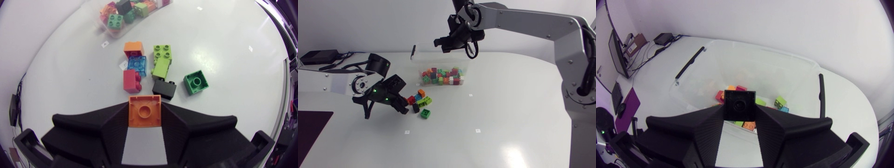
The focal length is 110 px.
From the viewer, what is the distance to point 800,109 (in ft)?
0.691

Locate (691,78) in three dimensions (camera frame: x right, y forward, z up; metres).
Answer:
(-0.112, 0.225, 0.001)

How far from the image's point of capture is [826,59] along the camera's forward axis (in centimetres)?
37.6

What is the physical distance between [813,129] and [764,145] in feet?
0.138

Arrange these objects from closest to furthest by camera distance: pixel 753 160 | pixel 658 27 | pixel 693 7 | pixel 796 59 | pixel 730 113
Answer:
1. pixel 730 113
2. pixel 796 59
3. pixel 753 160
4. pixel 693 7
5. pixel 658 27

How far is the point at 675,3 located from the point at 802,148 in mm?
832

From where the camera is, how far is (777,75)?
257mm

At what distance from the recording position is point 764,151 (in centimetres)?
6.5

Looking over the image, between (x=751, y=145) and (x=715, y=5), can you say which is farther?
(x=715, y=5)

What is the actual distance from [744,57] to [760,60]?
0.042 meters

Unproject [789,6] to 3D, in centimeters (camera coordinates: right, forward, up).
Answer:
(18.1, 30.0, 27.2)

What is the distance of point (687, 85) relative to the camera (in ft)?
0.710

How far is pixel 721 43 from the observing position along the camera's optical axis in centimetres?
25.8

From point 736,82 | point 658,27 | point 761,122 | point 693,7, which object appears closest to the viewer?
point 761,122

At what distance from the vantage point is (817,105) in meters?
0.140

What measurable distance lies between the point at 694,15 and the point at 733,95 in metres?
0.642

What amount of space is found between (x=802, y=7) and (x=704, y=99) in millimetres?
462

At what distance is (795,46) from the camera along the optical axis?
1.393ft

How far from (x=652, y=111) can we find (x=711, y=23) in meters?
0.548

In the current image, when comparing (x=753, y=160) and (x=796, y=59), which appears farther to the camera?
(x=753, y=160)

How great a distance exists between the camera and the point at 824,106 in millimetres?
127

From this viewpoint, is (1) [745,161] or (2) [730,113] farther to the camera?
(1) [745,161]

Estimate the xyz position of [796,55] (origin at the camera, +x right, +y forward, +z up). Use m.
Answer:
(0.123, 0.207, 0.050)
